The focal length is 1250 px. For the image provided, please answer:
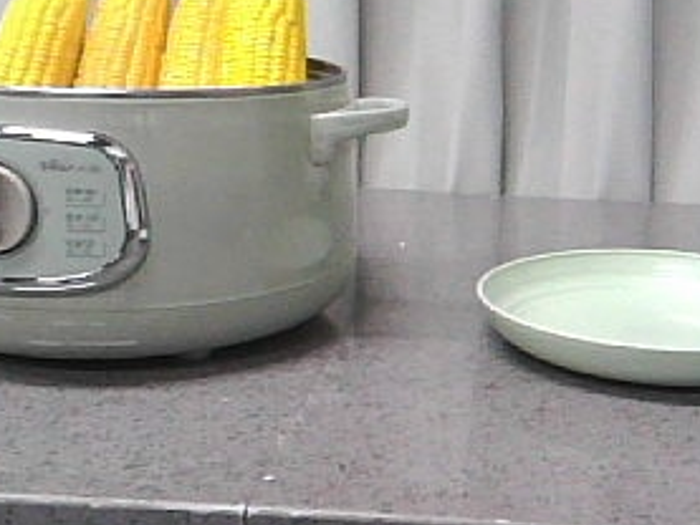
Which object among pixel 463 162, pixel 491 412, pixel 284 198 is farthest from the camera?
pixel 463 162

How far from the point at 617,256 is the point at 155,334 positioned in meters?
0.293

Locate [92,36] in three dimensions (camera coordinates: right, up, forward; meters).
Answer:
(-0.145, 0.128, 0.743)

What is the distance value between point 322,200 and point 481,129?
0.451m

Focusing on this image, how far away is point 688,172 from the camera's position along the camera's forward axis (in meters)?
1.058

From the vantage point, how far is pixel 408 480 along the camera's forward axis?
497 mm

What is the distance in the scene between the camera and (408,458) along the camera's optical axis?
1.704ft

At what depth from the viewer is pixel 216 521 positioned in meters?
0.477

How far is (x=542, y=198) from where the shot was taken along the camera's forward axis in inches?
41.97

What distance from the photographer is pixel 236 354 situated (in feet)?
2.133

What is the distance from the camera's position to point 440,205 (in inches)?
40.73

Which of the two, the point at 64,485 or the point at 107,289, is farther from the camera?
the point at 107,289

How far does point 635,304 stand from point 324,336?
0.596ft

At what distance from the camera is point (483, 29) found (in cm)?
103.8

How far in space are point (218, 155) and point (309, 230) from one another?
6.7cm

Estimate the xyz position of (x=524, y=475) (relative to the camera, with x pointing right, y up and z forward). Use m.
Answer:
(0.071, -0.087, 0.501)

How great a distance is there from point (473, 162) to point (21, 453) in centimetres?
62.2

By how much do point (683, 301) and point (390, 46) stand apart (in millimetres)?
451

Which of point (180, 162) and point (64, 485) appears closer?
point (64, 485)

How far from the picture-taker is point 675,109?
1.050m

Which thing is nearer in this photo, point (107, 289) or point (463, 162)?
point (107, 289)

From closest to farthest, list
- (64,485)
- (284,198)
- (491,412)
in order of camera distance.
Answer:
(64,485), (491,412), (284,198)

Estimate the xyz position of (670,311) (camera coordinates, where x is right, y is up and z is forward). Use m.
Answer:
(0.184, -0.028, 0.702)
